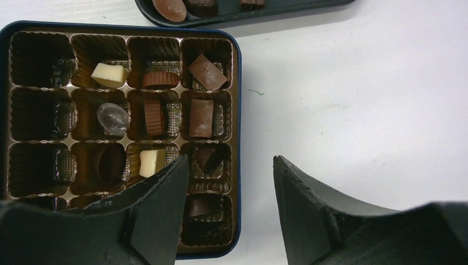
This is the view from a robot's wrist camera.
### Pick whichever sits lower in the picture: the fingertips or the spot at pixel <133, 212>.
the spot at pixel <133, 212>

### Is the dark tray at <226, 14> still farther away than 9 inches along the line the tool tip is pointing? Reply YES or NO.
NO

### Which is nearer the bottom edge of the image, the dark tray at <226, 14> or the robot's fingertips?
the robot's fingertips

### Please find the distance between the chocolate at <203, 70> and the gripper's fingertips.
0.110 metres

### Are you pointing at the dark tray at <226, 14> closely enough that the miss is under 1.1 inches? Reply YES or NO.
YES

